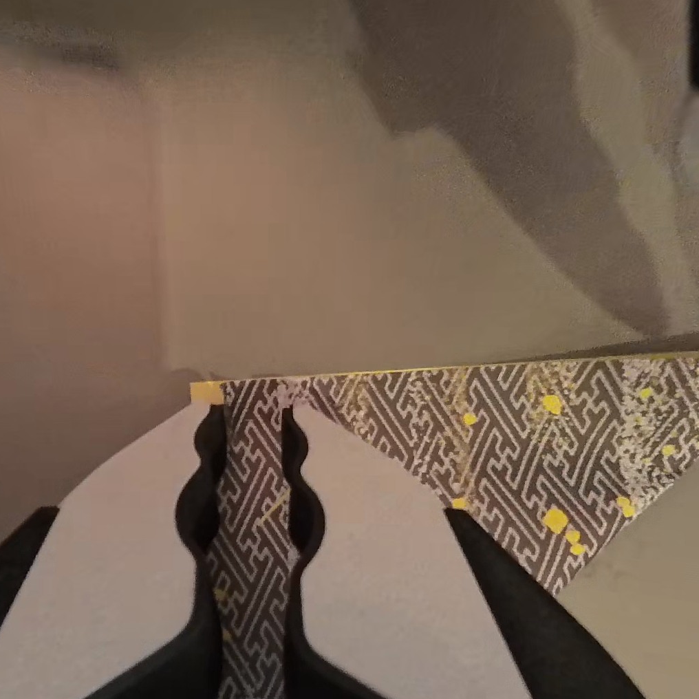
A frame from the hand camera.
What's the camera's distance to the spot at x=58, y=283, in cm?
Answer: 13.8 centimeters
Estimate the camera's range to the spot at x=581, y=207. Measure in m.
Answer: 0.160 meters
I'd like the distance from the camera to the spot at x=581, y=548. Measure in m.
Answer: 0.135 meters
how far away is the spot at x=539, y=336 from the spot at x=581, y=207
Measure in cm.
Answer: 3.3 centimeters
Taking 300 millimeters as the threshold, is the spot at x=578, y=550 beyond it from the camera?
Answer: Nope
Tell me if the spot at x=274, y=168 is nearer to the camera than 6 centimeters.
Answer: Nope
